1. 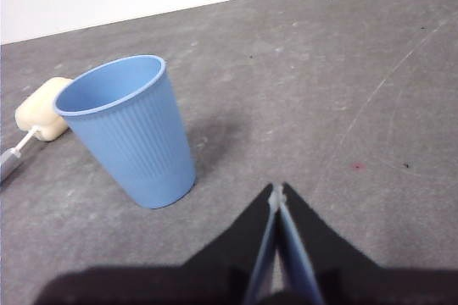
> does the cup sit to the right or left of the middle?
left
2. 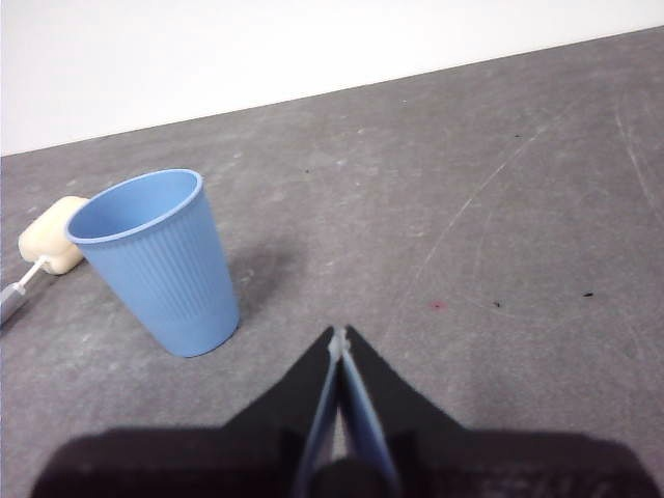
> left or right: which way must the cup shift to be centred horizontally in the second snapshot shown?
right
